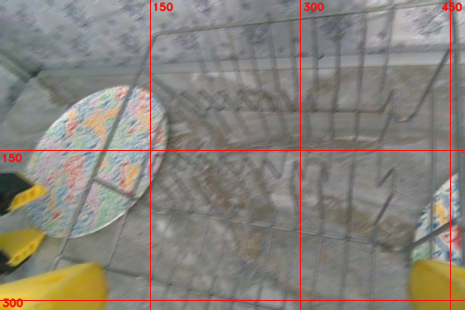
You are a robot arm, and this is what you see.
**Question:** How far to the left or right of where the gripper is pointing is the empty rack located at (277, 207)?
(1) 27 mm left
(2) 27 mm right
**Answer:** (2) 27 mm right

